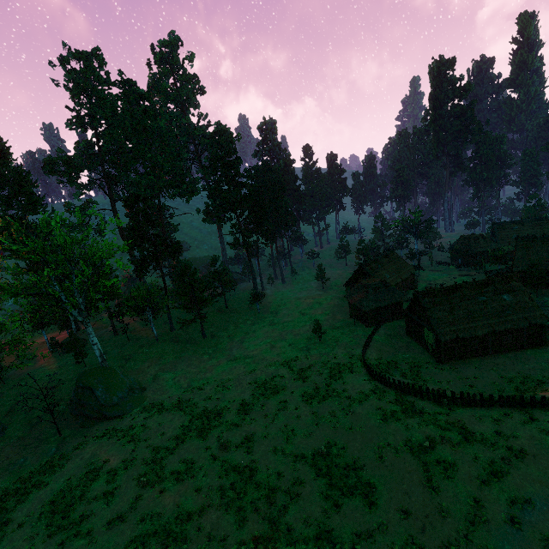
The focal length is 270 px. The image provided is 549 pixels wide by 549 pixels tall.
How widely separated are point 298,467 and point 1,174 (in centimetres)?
6806

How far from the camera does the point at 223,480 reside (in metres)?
21.2

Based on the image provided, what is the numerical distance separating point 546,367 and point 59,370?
62.3 metres

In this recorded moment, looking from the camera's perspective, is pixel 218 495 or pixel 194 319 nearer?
pixel 218 495

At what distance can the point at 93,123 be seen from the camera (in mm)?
53031

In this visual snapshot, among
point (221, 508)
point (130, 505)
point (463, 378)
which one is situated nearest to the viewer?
point (221, 508)

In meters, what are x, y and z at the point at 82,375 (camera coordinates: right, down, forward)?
(-23.46, 12.34, 33.59)

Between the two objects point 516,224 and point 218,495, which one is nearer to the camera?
point 218,495

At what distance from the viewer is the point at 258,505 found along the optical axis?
742 inches

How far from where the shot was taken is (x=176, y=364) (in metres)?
41.2

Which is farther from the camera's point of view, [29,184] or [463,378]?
[29,184]

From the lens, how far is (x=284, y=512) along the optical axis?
59.2 ft

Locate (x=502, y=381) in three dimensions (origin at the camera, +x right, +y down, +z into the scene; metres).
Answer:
(23.19, 10.88, 27.95)

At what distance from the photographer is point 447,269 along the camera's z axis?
206ft

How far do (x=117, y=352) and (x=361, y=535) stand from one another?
41.1 meters

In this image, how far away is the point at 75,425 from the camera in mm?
31375

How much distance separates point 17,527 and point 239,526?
17.1 m

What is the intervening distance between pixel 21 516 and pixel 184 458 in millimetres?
12172

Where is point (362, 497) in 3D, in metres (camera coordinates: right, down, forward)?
(5.83, 14.75, 18.19)

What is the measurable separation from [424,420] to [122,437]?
92.9 feet

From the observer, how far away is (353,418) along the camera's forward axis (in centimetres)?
2434

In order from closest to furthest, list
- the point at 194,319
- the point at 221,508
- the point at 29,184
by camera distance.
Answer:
the point at 221,508
the point at 194,319
the point at 29,184

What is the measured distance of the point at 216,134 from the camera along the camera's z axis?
2072 inches
